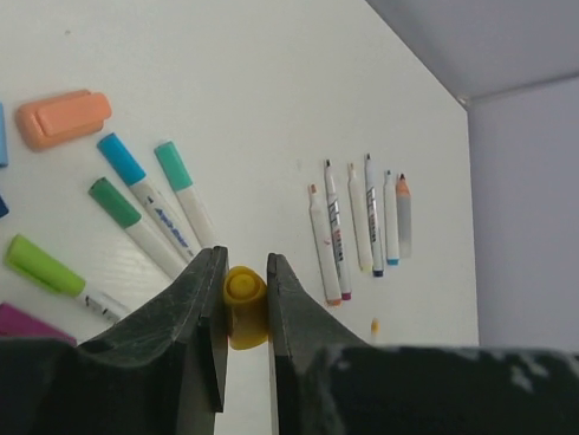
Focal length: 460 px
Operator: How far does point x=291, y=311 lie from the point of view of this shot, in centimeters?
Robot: 9.3 centimeters
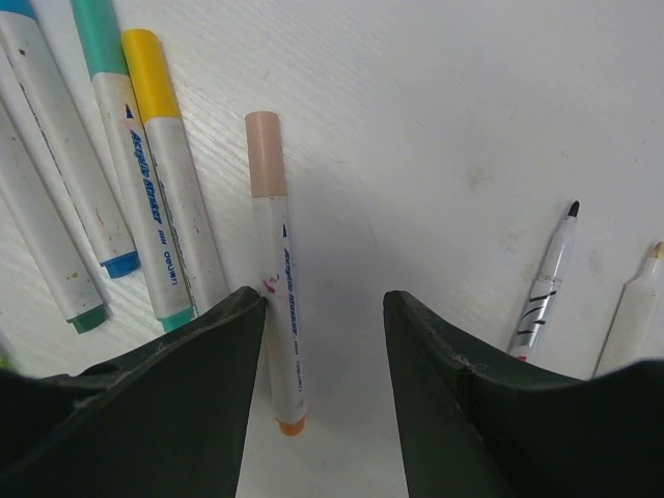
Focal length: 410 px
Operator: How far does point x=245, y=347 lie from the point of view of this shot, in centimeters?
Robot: 12.0 centimeters
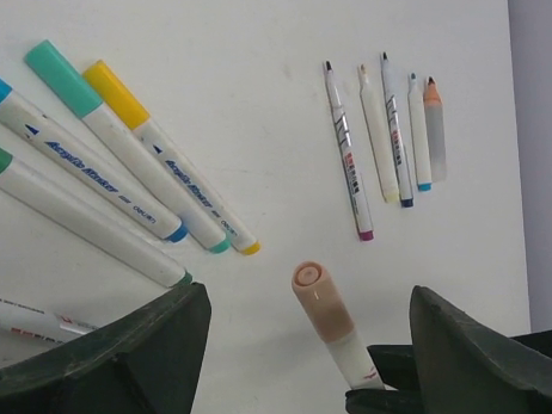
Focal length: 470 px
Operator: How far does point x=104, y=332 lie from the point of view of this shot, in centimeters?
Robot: 10.2 centimeters
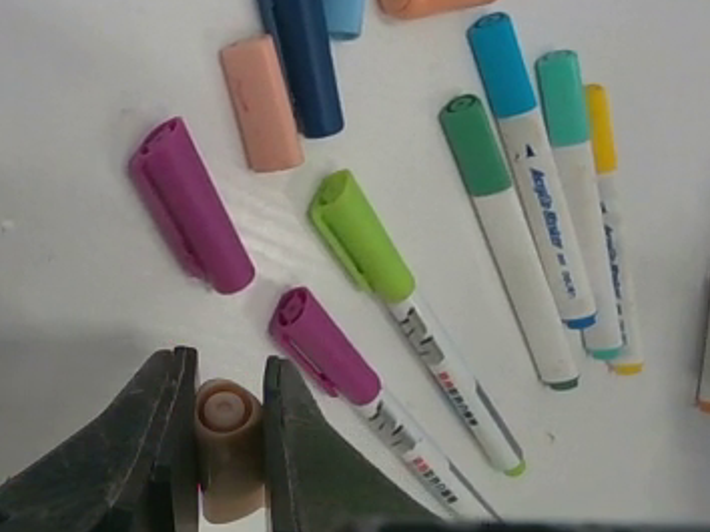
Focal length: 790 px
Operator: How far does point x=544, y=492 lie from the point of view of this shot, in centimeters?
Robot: 31.4 centimeters
